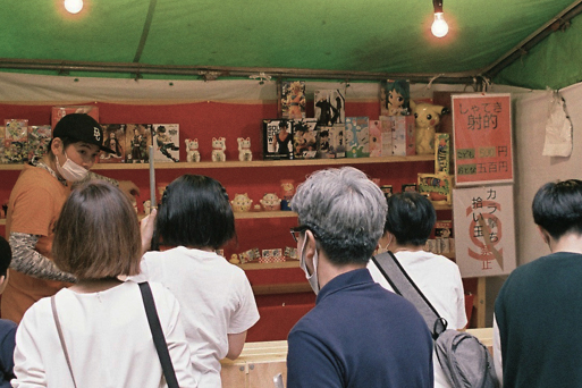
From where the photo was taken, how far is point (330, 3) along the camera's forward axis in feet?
14.6

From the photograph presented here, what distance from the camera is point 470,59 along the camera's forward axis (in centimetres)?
546

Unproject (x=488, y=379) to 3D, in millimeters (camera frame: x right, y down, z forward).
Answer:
(626, 585, 2341)

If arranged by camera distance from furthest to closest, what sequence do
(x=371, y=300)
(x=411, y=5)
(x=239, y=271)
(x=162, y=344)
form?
(x=411, y=5), (x=239, y=271), (x=162, y=344), (x=371, y=300)

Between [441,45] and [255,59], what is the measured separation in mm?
1327

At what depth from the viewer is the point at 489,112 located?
5369mm

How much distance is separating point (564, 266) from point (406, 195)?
0.75m

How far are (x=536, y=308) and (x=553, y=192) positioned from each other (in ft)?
1.13

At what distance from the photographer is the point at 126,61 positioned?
16.8 feet

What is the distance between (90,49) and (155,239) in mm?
1473

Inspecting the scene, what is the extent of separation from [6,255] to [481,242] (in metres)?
3.78

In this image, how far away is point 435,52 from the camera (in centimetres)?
525

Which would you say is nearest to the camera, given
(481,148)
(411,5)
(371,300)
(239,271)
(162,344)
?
(371,300)

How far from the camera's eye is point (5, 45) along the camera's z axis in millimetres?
4753

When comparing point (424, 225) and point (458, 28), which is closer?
point (424, 225)

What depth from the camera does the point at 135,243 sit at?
1.98 meters

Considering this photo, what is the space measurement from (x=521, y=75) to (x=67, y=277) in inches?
146

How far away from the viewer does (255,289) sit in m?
5.66

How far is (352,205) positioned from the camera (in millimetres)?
1617

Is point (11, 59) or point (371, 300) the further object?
point (11, 59)

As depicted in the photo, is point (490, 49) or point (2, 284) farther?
point (490, 49)

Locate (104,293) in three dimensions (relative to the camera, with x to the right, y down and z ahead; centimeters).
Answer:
(-47, 25, 193)

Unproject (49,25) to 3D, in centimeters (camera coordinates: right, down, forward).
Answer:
(-146, -102, 452)
